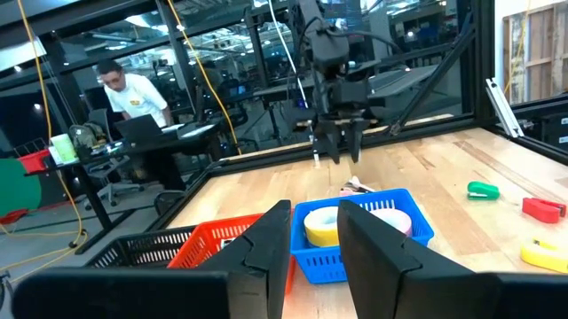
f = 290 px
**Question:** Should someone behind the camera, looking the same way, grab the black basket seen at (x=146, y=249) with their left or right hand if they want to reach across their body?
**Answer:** Right.

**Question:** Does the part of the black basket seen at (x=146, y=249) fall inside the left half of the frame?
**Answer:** Yes.

